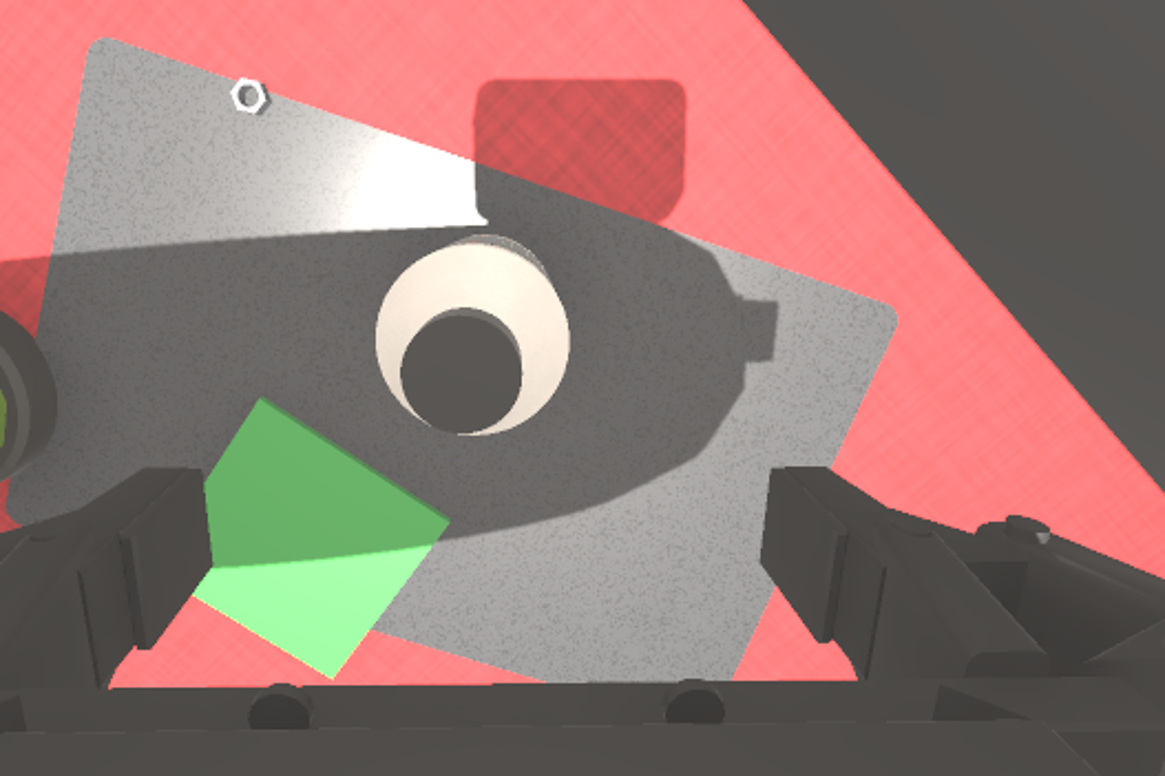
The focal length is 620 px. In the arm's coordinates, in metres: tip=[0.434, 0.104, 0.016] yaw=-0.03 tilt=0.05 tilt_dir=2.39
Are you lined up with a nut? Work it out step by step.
Nut: at (244, 89)
Going straight down, the gripper lands at: (498, 416)
Gap right in the picture ≈ -0.109 m
Gap up in the picture ≈ 0.099 m
Picture right, in the arm's axes = (cos(yaw), sin(yaw)) = (cos(-0.03), sin(-0.03)) = (1.000, -0.030)
Picture up, in the arm's axes = (-sin(yaw), cos(yaw)) = (0.030, 1.000)
Move = gap right × picture right + gap up × picture up = -0.109 × (1.000, -0.030) + 0.099 × (0.030, 1.000) = (-0.106, 0.102) m
New position = tip + move = (0.434, 0.104) + (-0.106, 0.102) = (0.328, 0.206) m
Length of the move = √((-0.106)² + 0.102²) = 0.147 m
Lined up (within 0.02 m)? 0.147 ≥ 0.02, so no
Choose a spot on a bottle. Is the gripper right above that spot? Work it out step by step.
Bottle: at (469, 345)
Going straight down, the gripper lands at: (498, 416)
Gap right in the picture ≈ -0.007 m
Gap up in the picture ≈ 0.018 m
Picture right, in the arm's axes = (cos(yaw), sin(yaw)) = (cos(-0.03), sin(-0.03)) = (1.000, -0.030)
Picture up, in the arm's axes = (-sin(yaw), cos(yaw)) = (0.030, 1.000)
Move = gap right × picture right + gap up × picture up = -0.007 × (1.000, -0.030) + 0.018 × (0.030, 1.000) = (-0.006, 0.018) m
New position = tip + move = (0.434, 0.104) + (-0.006, 0.018) = (0.428, 0.122) m
Length of the move = √((-0.006)² + 0.018²) = 0.019 m
Lined up (within 0.02 m)? 0.019 < 0.02, so yes
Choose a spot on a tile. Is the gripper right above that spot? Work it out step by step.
Tile: at (308, 538)
Going straight down, the gripper lands at: (498, 416)
Gap right in the picture ≈ -0.094 m
Gap up in the picture ≈ -0.104 m
Picture right, in the arm's axes = (cos(yaw), sin(yaw)) = (cos(-0.03), sin(-0.03)) = (1.000, -0.030)
Picture up, in the arm's axes = (-sin(yaw), cos(yaw)) = (0.030, 1.000)
Move = gap right × picture right + gap up × picture up = -0.094 × (1.000, -0.030) + (-0.104) × (0.030, 1.000) = (-0.097, -0.101) m
New position = tip + move = (0.434, 0.104) + (-0.097, -0.101) = (0.337, 0.003) m
Length of the move = √((-0.097)² + (-0.101)²) = 0.140 m
Lined up (within 0.02 m)? 0.140 ≥ 0.02, so no
